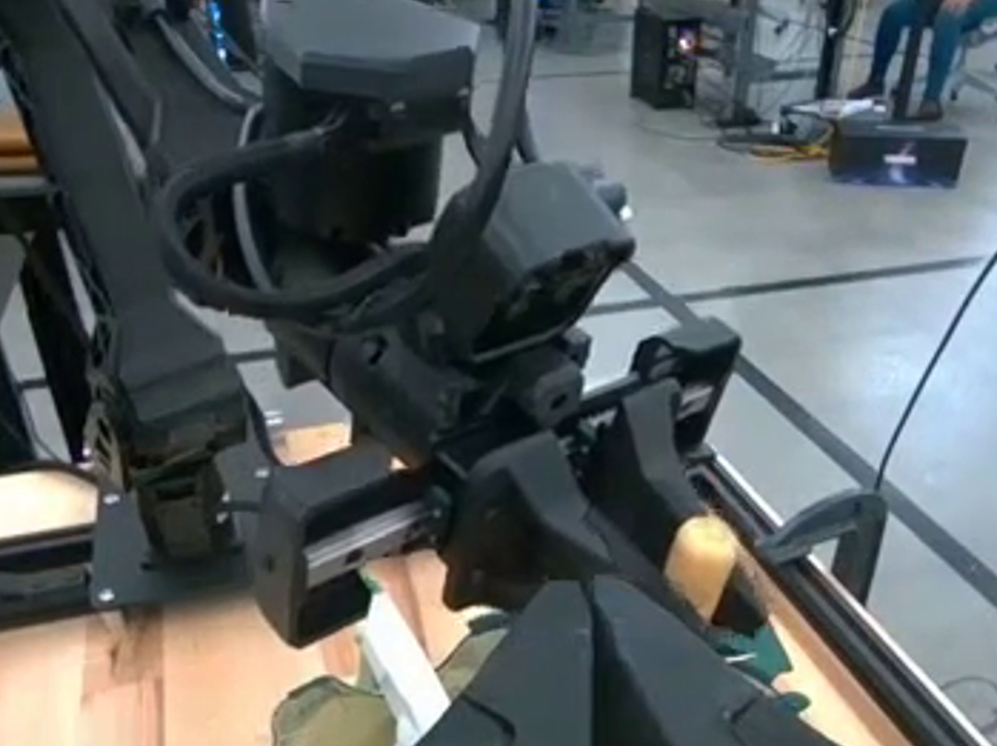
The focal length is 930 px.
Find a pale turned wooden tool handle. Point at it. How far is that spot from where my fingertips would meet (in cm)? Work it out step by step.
Where the fingertips would meet: at (584, 617), depth ≈ 10.9 cm
Pale turned wooden tool handle: at (704, 553), depth ≈ 24.5 cm
Forward = object depth - fingertip depth = 24.5 - 10.9 = 13.6 cm
Right of the fingertips ≈ 4.5 cm
Down from the fingertips ≈ 0.6 cm
Distance = √(forward² + right² + down²) = √(13.6² + 4.5² + 0.6²) = 14.3 cm
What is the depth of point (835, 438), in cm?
238.6
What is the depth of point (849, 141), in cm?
417.1
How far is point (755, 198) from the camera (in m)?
4.003
